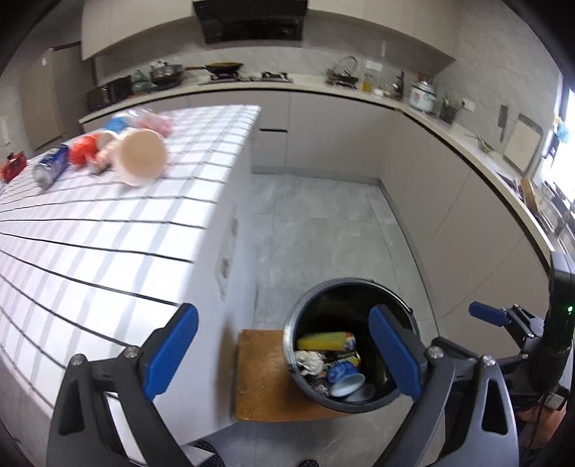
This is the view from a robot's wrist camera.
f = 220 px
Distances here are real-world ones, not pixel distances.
<question>Length of the straight line joining the spot at 439,161 and the spot at 236,72? Use a full sentence.</question>
<answer>The Euclidean distance from the spot at 439,161 to the spot at 236,72 measures 66.2 inches.</answer>
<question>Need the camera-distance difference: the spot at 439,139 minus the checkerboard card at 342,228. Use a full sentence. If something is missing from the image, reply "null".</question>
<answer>null</answer>
<question>Which is closer: the spot at 285,289, the spot at 178,311? Use a full sentence.</question>
<answer>Depth-wise, of the spot at 285,289 and the spot at 178,311, the nearer is the spot at 178,311.</answer>
